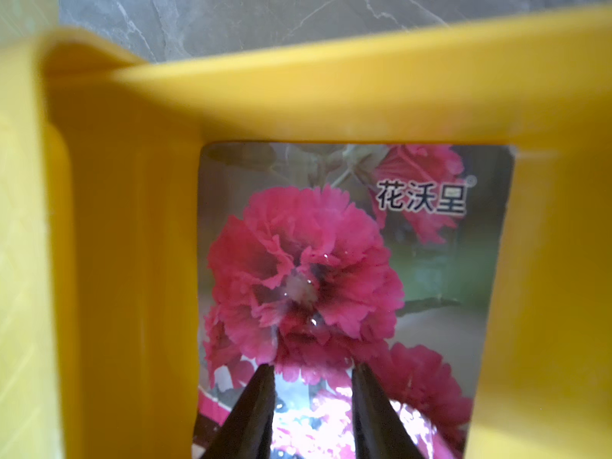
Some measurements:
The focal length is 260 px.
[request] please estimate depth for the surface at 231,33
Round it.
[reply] 11 inches, roughly.
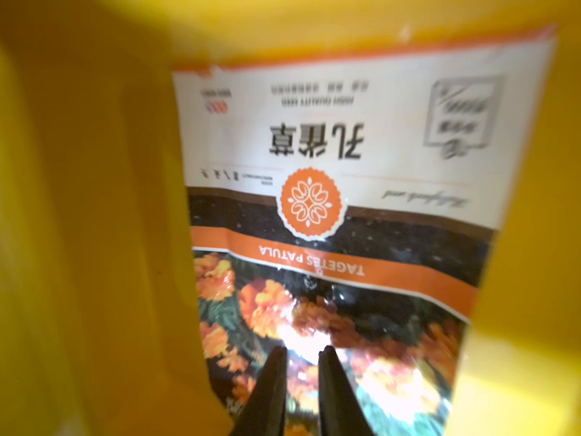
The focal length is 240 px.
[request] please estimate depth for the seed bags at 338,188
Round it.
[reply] 3 inches, roughly.
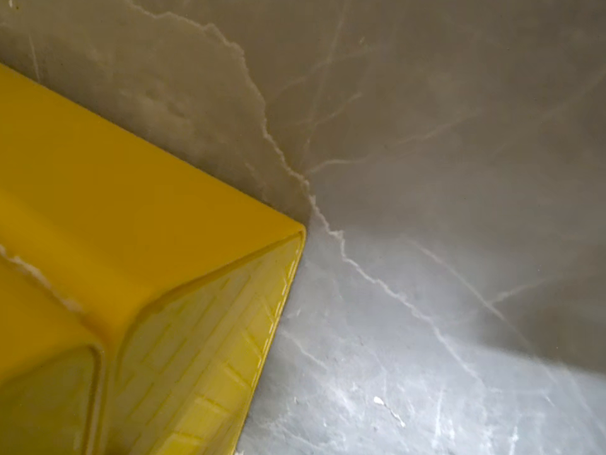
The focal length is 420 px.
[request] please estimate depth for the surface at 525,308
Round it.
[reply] 4 inches, roughly.
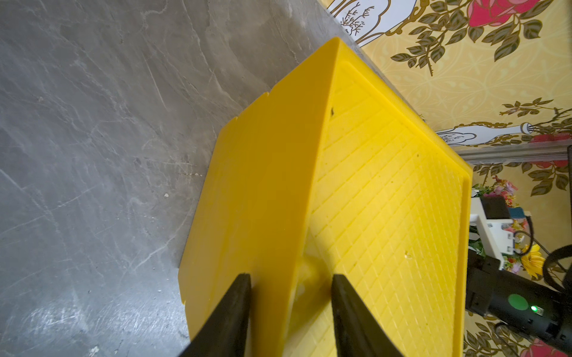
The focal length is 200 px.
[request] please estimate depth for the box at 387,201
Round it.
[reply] 5 inches, roughly.
